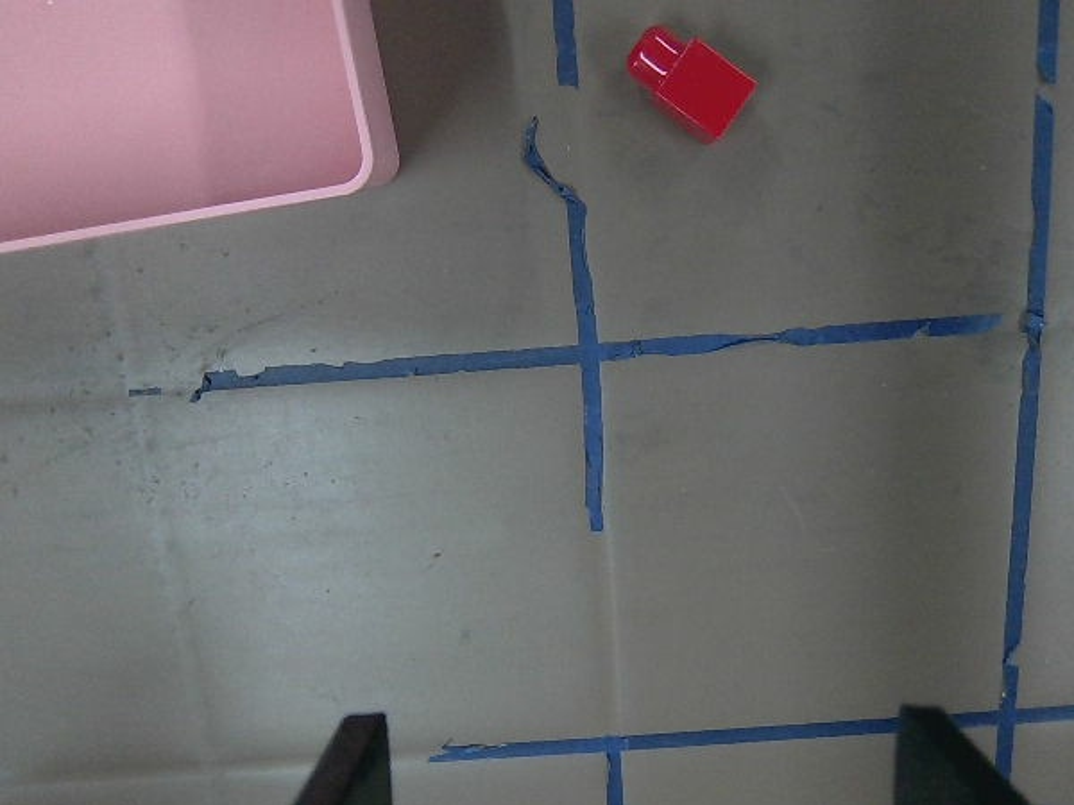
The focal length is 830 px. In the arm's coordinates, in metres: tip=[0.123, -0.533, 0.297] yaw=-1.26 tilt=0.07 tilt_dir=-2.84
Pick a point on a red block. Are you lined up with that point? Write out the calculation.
Red block: at (690, 79)
Going straight down, the gripper lands at: (599, 436)
Error right in the picture ≈ 0.043 m
Error up in the picture ≈ 0.175 m
Picture right, in the arm's axes = (cos(yaw), sin(yaw)) = (cos(-1.26), sin(-1.26)) = (0.306, -0.952)
Picture up, in the arm's axes = (-sin(yaw), cos(yaw)) = (0.952, 0.306)
Move = error right * picture right + error up * picture up = 0.043 * (0.306, -0.952) + 0.175 * (0.952, 0.306) = (0.180, 0.013) m
New position = tip + move = (0.123, -0.533) + (0.180, 0.013) = (0.303, -0.520) m
Distance to move = sqrt(0.180^2 + 0.013^2) = 0.180 m
Lined up (within 0.02 m)? 0.180 >= 0.02, so no
